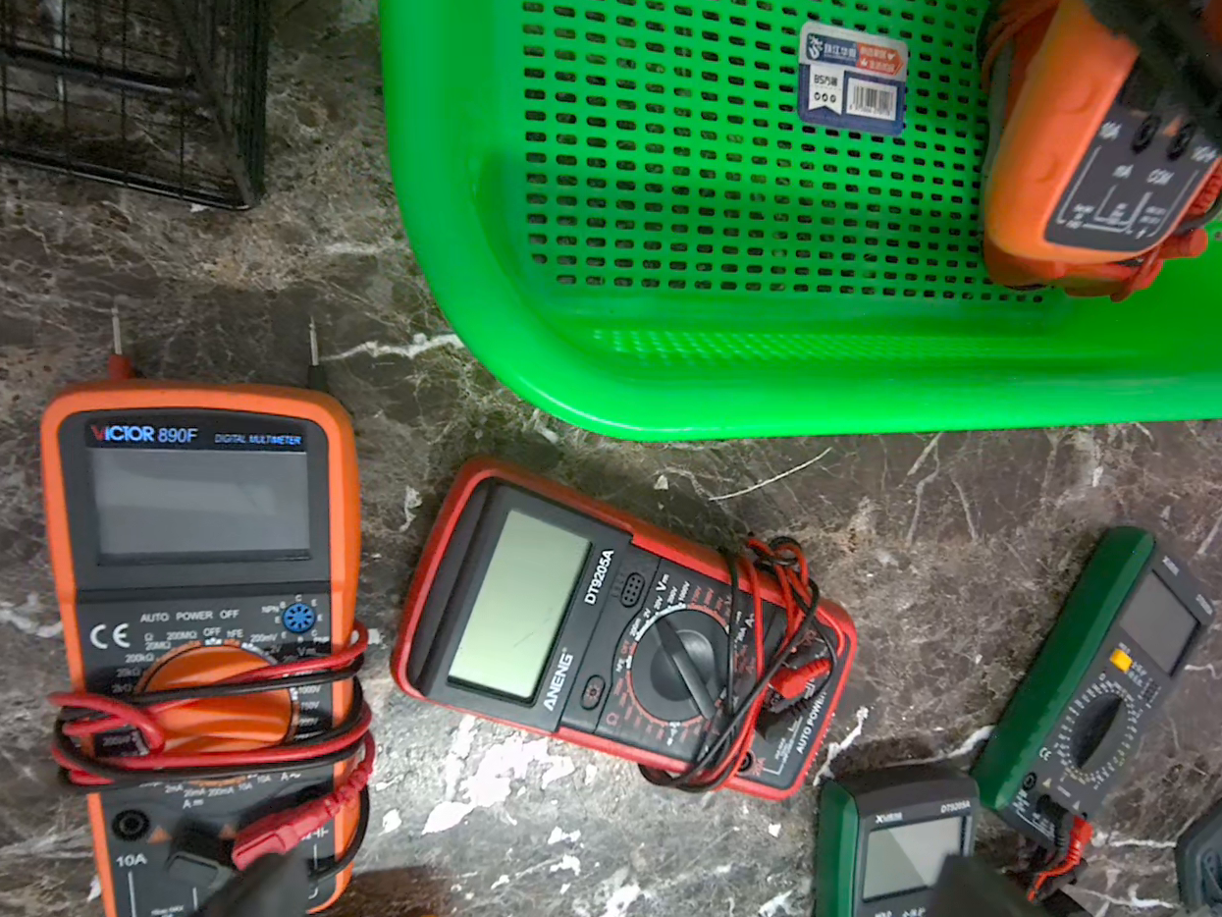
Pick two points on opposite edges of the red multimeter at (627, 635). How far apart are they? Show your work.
Real size ≈ 8.4 cm
Opposite edges: (597, 749), (657, 528)
Size in the image = √((657 - 597)² + (749 - 528)²) = 229 px
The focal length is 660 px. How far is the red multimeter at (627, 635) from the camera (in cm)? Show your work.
Distance = focal length × real size / size in the image = 660 × 8.4 / 229 = 24.2 cm
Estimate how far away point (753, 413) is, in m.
0.18
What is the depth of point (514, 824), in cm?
28.8
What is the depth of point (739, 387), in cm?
18.3
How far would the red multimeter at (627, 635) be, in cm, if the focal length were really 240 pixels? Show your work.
Distance = focal length × real size / size in the image = 240 × 8.4 / 229 = 8.8 cm
